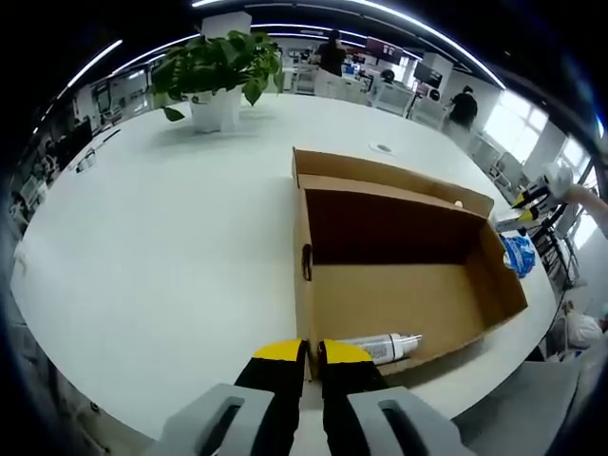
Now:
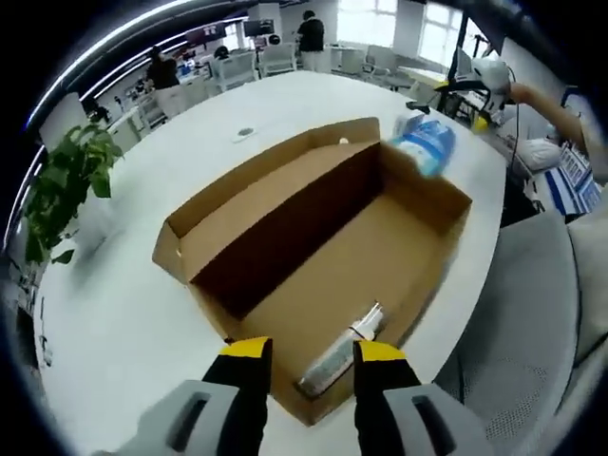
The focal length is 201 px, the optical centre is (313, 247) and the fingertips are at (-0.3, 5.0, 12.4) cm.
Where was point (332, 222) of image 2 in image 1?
[418, 253]
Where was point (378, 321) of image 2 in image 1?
[410, 348]
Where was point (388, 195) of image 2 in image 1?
[465, 265]
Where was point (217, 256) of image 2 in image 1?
[335, 191]
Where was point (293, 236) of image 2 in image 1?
[390, 235]
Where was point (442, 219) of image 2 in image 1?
[495, 310]
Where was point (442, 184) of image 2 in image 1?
[513, 278]
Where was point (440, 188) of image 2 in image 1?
[511, 279]
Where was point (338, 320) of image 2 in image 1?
[382, 325]
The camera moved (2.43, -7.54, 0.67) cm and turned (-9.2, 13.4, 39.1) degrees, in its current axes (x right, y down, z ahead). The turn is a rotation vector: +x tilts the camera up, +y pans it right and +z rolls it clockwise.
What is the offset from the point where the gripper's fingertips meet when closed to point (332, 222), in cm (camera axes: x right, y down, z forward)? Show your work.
In image 1: (418, 253)
Lens distortion: too large to triangulate
Depth by eye ≈ 27.3 cm
Right of the camera = (x − centre x) × depth ÷ focal length = (332 − 313) × 27.3 ÷ 201 = 2.6 cm
Down from the camera = (y − centre y) × depth ÷ focal length = (222 − 247) × 27.3 ÷ 201 = -3.4 cm
From the fingertips = (right, down, depth) − fingertips = (2.6, -3.4, 27.3) − (-0.3, 5.0, 12.4) = (2.9, -8.4, 14.9) cm
Between the fingers? no
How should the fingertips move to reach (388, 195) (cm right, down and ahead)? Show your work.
In image 1: (465, 265)
Lens distortion: too large to triangulate
Depth by eye ≈ 29.8 cm
Right of the camera ≈ 12.0 cm
Down from the camera ≈ -8.4 cm
From the fingertips = (right, down, depth) − fingertips = (12.0, -8.4, 29.8) − (-0.3, 5.0, 12.4) = (12.3, -13.4, 17.4) cm
Between the fingers? no
